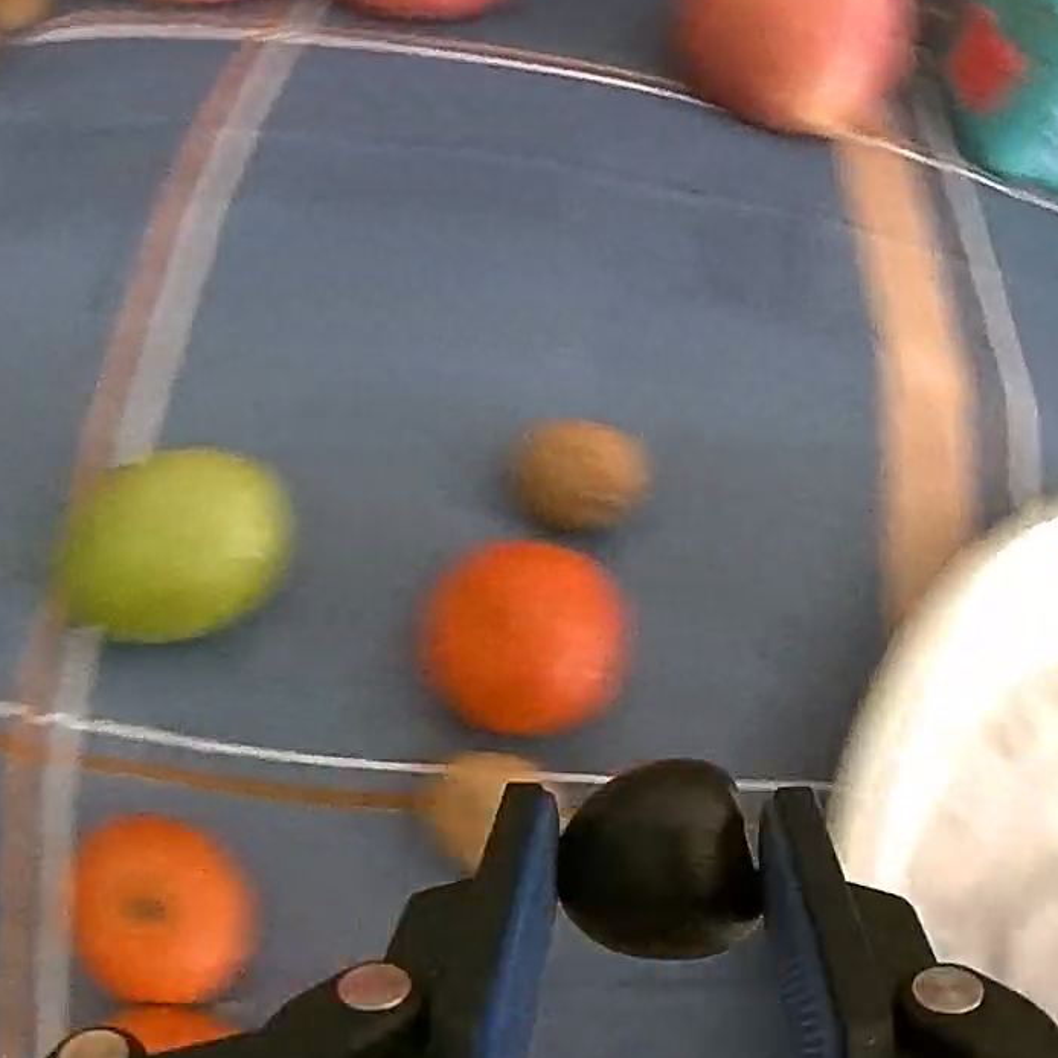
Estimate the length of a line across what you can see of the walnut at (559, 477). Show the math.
Actual span ~ 3.2 cm
Edge pixels: (505, 477), (650, 477)
Span in pixels = 650 - 505 = 145 px
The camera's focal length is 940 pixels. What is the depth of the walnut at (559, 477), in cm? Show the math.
Distance = focal length * actual span / span in pixels = 940 * 3.2 / 145 = 20.7 cm
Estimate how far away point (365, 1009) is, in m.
0.074
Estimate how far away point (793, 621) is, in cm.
21.8
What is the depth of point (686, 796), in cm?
11.5
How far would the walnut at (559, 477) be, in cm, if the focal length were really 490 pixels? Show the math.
Distance = focal length * actual span / span in pixels = 490 * 3.2 / 145 = 10.8 cm
